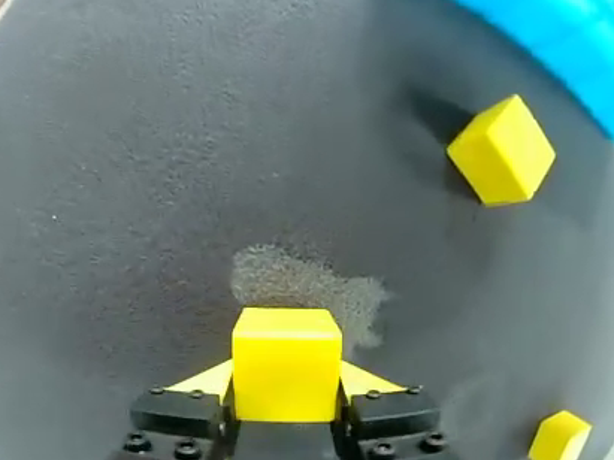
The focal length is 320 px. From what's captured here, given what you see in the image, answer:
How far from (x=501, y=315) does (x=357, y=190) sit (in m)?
0.093

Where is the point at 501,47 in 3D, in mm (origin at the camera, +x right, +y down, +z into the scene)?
(112, -104, 131)

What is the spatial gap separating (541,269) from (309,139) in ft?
0.440

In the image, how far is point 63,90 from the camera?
10.2 cm

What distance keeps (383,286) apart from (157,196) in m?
0.093

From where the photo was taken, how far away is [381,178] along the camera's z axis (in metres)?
0.119

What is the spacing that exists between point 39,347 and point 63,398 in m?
0.027

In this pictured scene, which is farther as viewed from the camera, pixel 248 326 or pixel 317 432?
pixel 317 432

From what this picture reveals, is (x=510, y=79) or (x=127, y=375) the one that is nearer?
(x=127, y=375)

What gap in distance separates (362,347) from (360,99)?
9.9cm

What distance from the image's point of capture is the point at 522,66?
0.133m

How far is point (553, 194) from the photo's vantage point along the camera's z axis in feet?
0.436

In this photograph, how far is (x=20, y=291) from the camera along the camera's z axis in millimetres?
98

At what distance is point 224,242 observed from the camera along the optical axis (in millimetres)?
111

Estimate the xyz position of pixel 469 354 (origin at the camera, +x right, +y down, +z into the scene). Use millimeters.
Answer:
(77, 56, 124)

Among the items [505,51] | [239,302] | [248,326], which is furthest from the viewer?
[505,51]

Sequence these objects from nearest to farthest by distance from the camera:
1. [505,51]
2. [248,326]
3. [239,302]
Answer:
[248,326], [239,302], [505,51]

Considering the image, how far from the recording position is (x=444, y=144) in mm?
123

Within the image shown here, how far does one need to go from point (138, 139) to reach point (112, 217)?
3.2 cm

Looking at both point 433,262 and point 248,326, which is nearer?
point 248,326

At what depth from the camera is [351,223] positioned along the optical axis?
11.7 centimetres

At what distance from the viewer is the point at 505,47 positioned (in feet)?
0.432

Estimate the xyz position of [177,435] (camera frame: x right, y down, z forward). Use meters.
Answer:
(-0.032, 0.052, 0.062)
